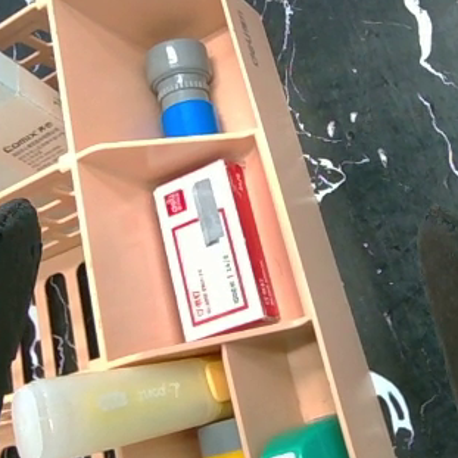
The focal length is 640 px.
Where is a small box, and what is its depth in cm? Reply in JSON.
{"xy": [220, 276], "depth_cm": 25.8}
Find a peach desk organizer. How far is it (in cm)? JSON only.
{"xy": [298, 374], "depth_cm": 26.2}
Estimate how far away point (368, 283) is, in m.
0.270
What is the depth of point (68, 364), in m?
0.335
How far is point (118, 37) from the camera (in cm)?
31.7
